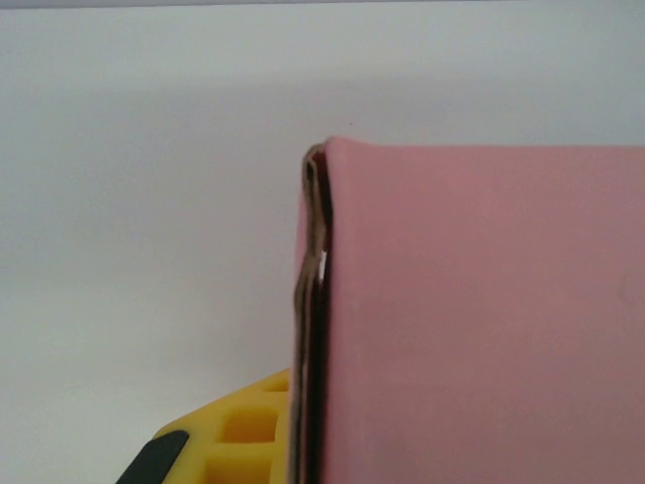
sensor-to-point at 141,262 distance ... 12.4 in
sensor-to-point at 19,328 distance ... 11.2 in
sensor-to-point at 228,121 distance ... 14.7 in
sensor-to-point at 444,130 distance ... 16.1 in
